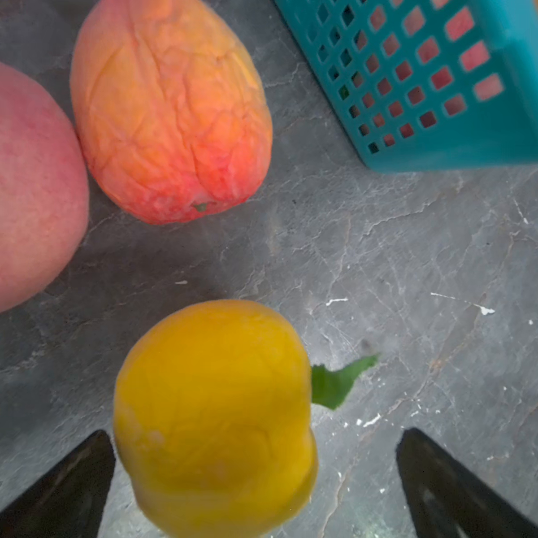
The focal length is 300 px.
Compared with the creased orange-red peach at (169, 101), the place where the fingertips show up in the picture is lower.
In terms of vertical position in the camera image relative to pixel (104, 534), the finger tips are further up.
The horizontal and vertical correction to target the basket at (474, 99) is 76 millimeters right and 91 millimeters up.
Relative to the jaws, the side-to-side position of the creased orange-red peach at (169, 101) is 25 millimeters left.
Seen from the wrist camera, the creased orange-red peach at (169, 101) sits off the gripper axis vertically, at 90 millimeters up.
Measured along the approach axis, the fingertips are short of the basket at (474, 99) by 56 millimeters.
